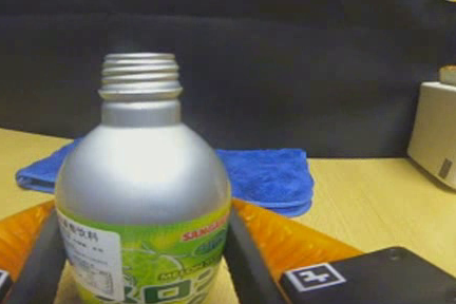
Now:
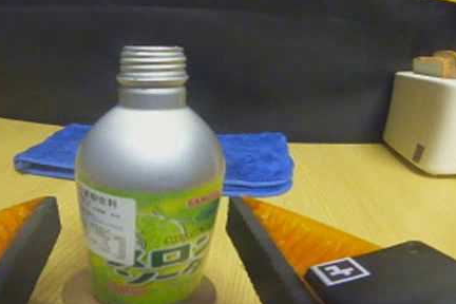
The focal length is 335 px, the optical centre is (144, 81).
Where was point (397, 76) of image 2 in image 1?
[423, 87]
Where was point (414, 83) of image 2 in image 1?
[441, 94]
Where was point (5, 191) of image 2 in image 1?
[6, 206]
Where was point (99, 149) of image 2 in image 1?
[80, 174]
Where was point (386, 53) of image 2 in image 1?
[412, 62]
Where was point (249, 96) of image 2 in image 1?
[267, 109]
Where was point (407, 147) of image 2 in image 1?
[434, 162]
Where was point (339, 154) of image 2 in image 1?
[361, 171]
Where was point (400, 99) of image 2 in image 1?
[426, 111]
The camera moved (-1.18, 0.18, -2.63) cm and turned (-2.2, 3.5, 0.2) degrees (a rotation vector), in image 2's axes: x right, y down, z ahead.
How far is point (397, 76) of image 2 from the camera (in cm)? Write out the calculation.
Same point in image 1: (423, 87)
Lens distortion: too large to triangulate
Estimated depth ≈ 43.0 cm
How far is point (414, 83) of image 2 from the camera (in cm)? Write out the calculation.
Same point in image 1: (441, 94)
Lens distortion: too large to triangulate
Estimated depth ≈ 37.3 cm
